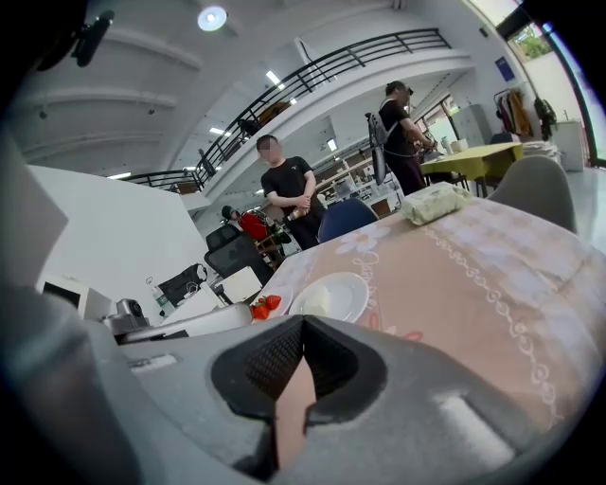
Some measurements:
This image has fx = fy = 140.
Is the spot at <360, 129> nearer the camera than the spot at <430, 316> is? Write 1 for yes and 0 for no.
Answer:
0
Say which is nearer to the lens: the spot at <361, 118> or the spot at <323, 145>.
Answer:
The spot at <361, 118>
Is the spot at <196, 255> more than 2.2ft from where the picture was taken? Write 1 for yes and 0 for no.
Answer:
1
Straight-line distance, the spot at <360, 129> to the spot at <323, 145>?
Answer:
Approximately 3.5ft
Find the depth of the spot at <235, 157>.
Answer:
Approximately 8.6ft
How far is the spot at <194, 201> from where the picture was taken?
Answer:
Approximately 9.5ft
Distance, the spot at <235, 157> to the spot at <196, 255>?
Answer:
Approximately 7.5ft
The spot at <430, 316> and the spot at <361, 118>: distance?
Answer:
Approximately 13.6ft
